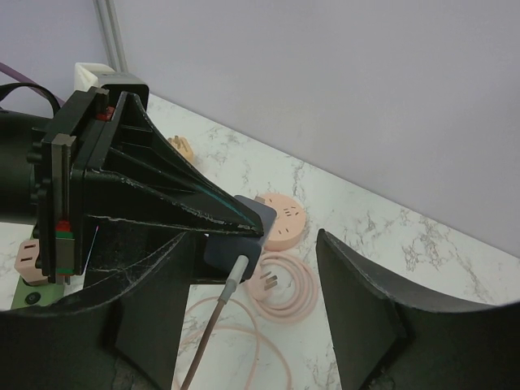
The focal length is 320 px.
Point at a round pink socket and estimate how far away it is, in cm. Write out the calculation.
Position in the image: (282, 221)
Endpoints: (278, 193), (288, 249)
Apparent size = √((288 - 278)² + (249 - 193)²) = 57 px
True size ≈ 9.9 cm
Depth = focal length × true size / apparent size = 320 × 9.9 / 57 = 55.6 cm
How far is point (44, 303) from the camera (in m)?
0.39
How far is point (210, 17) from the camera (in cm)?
57.9
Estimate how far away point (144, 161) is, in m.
0.17
